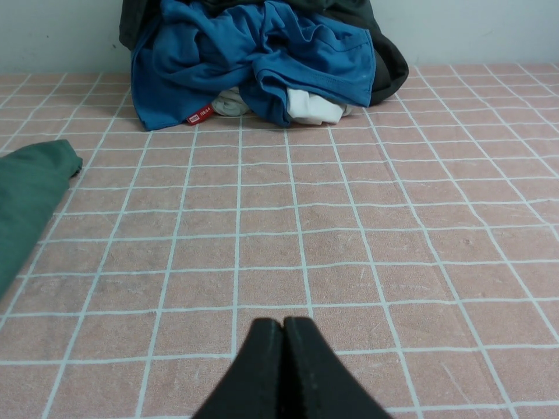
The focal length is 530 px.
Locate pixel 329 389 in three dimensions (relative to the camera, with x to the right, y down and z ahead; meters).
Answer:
(0.008, 0.028, 0.083)

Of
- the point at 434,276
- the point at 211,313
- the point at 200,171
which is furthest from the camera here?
the point at 200,171

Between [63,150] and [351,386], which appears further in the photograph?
[63,150]

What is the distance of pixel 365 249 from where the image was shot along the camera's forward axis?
0.400m

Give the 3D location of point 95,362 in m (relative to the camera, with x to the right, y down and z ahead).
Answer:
(-0.108, 0.090, 0.307)

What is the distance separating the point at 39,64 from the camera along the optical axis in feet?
2.394

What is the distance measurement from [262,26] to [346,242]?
0.879ft

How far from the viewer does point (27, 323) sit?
332 mm

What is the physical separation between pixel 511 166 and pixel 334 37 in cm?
22.4

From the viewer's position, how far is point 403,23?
0.730m

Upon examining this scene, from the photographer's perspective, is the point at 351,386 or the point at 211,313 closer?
the point at 351,386

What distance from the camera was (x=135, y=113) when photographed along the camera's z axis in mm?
614

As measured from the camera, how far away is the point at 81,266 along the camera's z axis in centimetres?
37.9

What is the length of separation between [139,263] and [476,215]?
0.893ft

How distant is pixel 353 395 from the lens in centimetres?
8.2

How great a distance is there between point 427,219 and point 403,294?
0.324 feet

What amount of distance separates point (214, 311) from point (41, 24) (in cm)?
54.8

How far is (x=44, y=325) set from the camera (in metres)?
0.330

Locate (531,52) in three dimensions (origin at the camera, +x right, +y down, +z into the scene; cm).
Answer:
(35.4, -22.1, 76.0)

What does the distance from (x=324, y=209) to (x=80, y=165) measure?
0.228 metres

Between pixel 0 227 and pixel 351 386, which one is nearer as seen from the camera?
pixel 351 386

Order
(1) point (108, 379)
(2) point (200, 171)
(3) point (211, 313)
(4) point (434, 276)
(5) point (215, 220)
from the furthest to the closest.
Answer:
(2) point (200, 171) > (5) point (215, 220) > (4) point (434, 276) > (3) point (211, 313) > (1) point (108, 379)

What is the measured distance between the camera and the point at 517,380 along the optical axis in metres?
0.300
